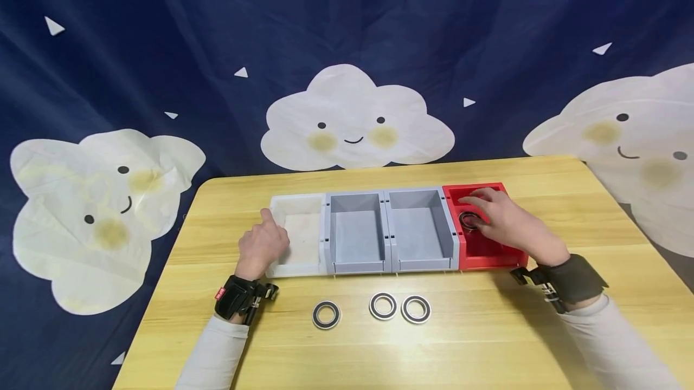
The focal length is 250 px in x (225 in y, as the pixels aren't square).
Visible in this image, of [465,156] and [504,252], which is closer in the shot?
[504,252]

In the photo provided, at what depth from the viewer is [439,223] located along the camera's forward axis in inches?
22.14

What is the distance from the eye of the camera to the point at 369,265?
482 mm

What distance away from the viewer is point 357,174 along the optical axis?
2.185 feet

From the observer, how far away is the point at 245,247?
0.46 metres

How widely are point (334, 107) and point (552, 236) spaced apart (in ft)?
1.50

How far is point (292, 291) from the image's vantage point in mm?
499

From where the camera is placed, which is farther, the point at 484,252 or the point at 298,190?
the point at 298,190

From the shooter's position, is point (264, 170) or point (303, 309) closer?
point (303, 309)

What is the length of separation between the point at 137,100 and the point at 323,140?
381mm

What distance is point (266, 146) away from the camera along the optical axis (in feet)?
2.04

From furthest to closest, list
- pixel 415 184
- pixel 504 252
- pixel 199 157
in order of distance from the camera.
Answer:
pixel 199 157 → pixel 415 184 → pixel 504 252

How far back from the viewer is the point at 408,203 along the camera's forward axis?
22.62 inches

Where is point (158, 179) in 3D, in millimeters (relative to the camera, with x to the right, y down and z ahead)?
(-437, -40, 584)

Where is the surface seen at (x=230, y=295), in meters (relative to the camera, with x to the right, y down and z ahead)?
(-0.181, 0.173, 0.391)

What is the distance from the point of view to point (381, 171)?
0.67 metres

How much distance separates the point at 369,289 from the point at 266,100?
464 millimetres

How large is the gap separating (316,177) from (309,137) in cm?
11.3

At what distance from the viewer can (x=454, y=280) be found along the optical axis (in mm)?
486

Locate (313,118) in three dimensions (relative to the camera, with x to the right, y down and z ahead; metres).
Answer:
(-0.078, -0.188, 0.561)

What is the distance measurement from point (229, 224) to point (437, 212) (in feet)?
1.60

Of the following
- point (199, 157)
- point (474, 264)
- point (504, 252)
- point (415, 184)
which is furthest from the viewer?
point (199, 157)

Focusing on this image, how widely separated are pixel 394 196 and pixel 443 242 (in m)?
0.15
